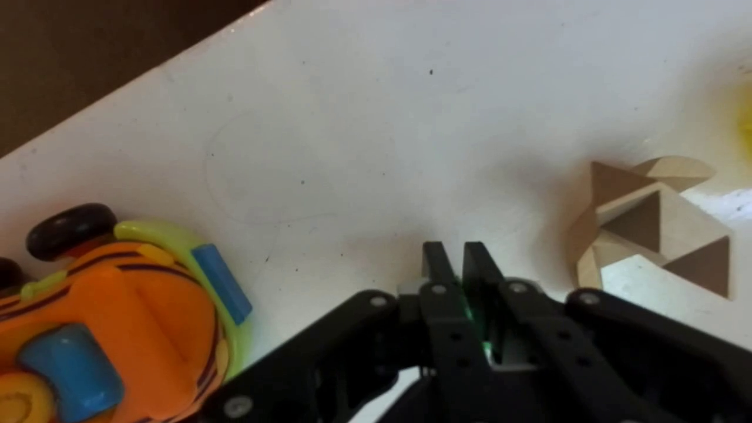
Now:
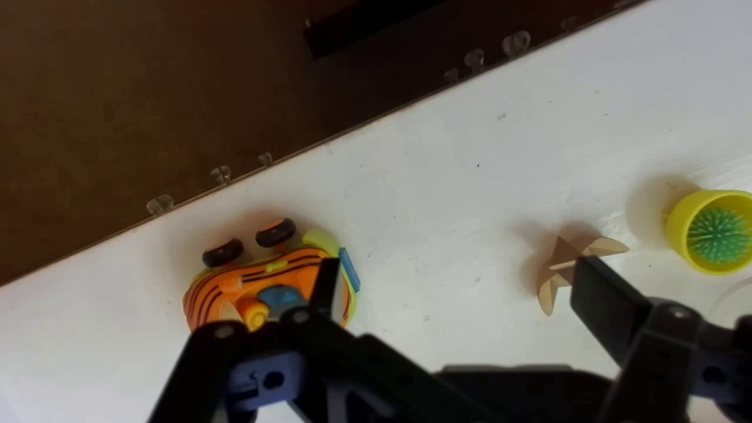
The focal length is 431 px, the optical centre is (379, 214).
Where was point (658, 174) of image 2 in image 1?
[721, 53]
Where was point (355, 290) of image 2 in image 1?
[235, 320]
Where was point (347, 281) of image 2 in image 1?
[216, 302]
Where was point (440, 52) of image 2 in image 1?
hidden
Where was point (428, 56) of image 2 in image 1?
hidden
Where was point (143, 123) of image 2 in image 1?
hidden
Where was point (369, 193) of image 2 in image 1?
[252, 144]
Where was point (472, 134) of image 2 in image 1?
[411, 19]
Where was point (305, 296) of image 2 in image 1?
[102, 341]
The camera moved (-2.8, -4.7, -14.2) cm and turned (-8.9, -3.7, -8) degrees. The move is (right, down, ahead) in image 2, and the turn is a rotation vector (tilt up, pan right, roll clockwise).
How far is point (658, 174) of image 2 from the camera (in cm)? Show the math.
Same point in image 1: (721, 53)
Lens distortion: small
With the camera's turn undone = (721, 53) rotated by (8.9, 3.7, 8) degrees = (822, 18)
Shift in x = 822 − 658 = 164 px
Pixels from centre = 822 − 379 = 443 px
Depth = (focal length × move right − pixels from centre × move ahead) / shift = (431 × (-2.8) − 443 × (-14.2)) / 164 = (-1206.8 − (-6290.6)) / 164 = 5083.8 / 164 = 31.0 cm
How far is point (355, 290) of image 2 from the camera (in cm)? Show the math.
Same point in image 1: (235, 320)
Lens distortion: small
With the camera's turn undone = (235, 320) rotated by (8.9, 3.7, 8) degrees = (260, 232)
Shift in x = 260 − 355 = -95 px
Pixels from centre = 260 − 379 = -119 px
Depth = (focal length × move right − pixels from centre × move ahead) / shift = (431 × (-2.8) − (-119) × (-14.2)) / (-95) = (-1206.8 − 1689.8) / (-95) = -2896.6 / (-95) = 30.5 cm
